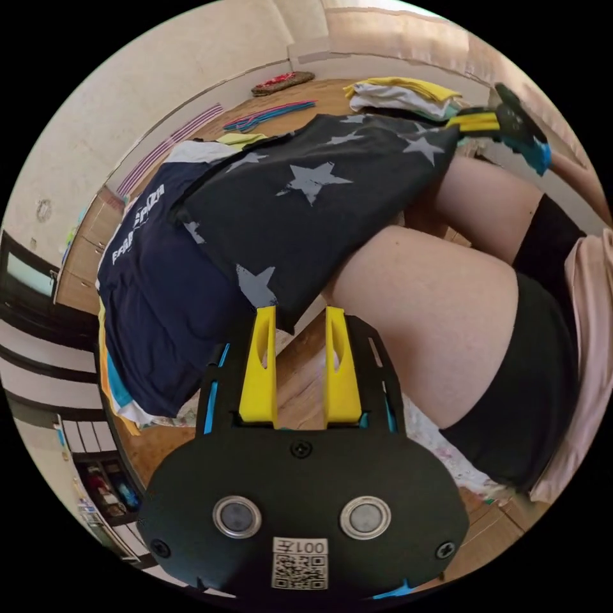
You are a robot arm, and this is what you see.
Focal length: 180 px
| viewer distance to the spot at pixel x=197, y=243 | 9 inches |
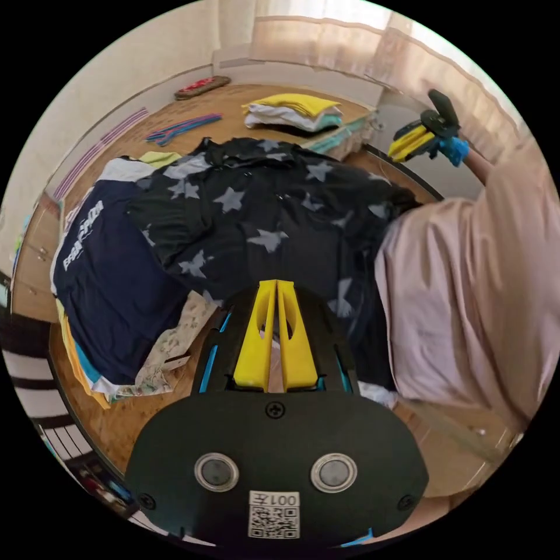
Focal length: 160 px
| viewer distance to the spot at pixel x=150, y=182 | 12 inches |
